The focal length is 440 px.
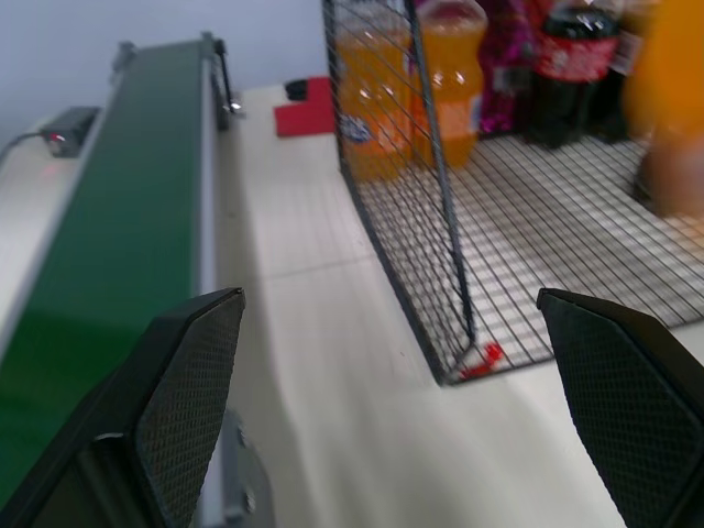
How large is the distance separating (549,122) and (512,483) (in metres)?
0.334

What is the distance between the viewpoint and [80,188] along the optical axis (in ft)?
0.960

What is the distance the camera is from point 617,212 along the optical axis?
1.148 ft

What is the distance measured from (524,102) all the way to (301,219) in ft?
0.856

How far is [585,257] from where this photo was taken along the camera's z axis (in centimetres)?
31.3

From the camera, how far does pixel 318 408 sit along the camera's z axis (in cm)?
24.1

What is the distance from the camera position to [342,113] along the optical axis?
0.378 m

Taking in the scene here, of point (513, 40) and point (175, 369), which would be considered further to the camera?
point (513, 40)

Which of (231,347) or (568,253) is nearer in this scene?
(231,347)

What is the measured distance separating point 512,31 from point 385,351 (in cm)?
35.1

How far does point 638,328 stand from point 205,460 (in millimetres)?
79

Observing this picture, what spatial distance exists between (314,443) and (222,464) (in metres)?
0.084

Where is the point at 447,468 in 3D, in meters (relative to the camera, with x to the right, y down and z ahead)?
(0.047, 0.099, 0.211)

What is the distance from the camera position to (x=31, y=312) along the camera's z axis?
204mm

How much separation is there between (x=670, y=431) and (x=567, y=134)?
1.316ft

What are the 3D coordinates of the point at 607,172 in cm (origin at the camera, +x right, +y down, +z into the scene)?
(23.5, -8.6, 39.5)

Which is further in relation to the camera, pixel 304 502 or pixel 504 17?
pixel 504 17

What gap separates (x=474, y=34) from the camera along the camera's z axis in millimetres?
335

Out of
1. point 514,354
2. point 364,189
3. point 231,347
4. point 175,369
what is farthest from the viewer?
point 364,189

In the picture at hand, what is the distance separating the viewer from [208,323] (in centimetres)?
8.3

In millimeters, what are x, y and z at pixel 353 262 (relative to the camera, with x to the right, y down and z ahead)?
(1, -3, 331)

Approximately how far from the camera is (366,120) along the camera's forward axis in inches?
14.42

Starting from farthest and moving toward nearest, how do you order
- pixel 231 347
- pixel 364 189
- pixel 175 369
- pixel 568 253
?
pixel 364 189 > pixel 568 253 > pixel 231 347 > pixel 175 369
